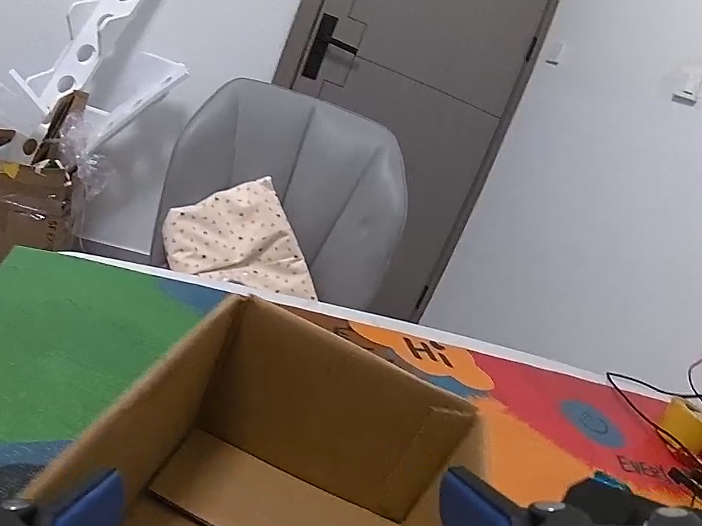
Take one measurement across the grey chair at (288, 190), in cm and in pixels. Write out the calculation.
Actual size ≈ 46.8 cm
Endpoints: (169, 164), (405, 216)
Apparent size = √((405 - 169)² + (216 - 164)²) = 242 px
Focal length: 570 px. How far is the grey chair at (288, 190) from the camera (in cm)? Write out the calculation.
Depth = focal length · actual size / apparent size = 570 · 46.8 / 242 = 110.2 cm
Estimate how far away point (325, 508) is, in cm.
34.0
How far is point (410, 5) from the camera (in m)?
1.724
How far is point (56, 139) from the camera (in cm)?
157.4
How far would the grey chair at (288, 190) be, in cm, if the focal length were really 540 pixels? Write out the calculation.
Depth = focal length · actual size / apparent size = 540 · 46.8 / 242 = 104.4 cm
